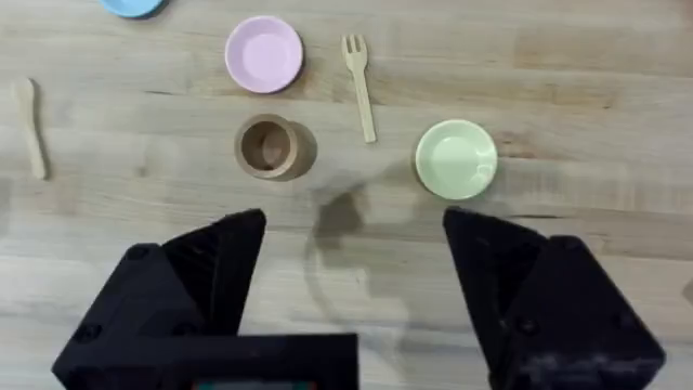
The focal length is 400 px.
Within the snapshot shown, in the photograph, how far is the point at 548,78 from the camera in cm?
39.9

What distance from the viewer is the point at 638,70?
1.300ft

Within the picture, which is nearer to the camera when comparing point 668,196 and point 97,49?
point 668,196

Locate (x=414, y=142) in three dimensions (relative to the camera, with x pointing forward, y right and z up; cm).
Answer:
(40.3, 6.4, 4.8)

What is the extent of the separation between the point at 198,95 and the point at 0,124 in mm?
215

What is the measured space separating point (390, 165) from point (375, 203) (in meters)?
0.042

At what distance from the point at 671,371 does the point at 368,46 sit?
17.32 inches

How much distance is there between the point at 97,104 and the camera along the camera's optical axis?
0.416 m

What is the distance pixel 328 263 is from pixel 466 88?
0.744ft

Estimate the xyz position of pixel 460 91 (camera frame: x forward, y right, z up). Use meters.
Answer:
(0.402, 0.111, 0.099)

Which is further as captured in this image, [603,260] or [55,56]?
[55,56]

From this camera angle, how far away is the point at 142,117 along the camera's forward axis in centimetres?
41.4

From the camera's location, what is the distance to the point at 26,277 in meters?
0.415

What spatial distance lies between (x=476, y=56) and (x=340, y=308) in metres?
0.291

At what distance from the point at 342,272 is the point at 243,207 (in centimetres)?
12.2

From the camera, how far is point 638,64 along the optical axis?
396 mm

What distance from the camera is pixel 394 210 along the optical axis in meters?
0.402

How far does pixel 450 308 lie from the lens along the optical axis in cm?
39.8

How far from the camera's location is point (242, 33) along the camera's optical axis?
0.401 meters

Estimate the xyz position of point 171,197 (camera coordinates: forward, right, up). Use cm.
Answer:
(41.1, -18.6, -0.9)
